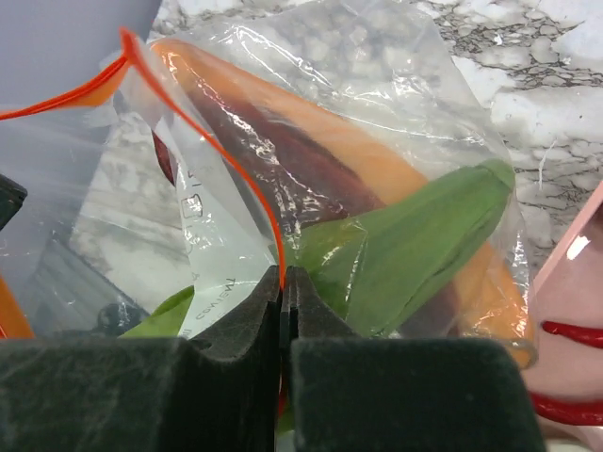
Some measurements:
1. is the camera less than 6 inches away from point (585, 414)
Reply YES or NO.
NO
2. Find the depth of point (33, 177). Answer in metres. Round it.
0.53 metres
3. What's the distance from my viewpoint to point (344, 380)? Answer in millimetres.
32 millimetres
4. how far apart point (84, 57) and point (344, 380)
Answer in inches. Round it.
25 inches
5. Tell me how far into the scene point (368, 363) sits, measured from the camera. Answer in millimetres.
33 millimetres
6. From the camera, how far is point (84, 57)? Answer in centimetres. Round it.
51 centimetres
